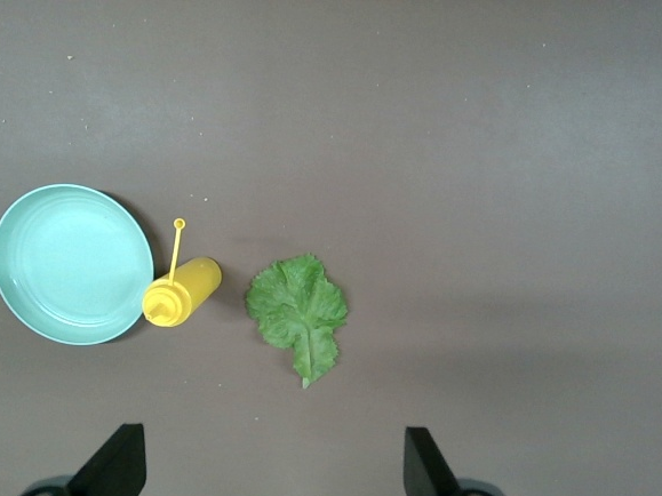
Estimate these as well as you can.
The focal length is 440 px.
Operator: When the yellow squeeze bottle at pixel x=176, y=294 and the green lettuce leaf at pixel x=296, y=308 are slid together sideways, which edge of the yellow squeeze bottle at pixel x=176, y=294 makes contact, left or right? Format: JSON
Robot: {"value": "right"}
Operator: Passing an item from the spot of the yellow squeeze bottle at pixel x=176, y=294 to the spot of the green lettuce leaf at pixel x=296, y=308, which image direction does it move: right or left? Format: JSON
Robot: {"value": "right"}
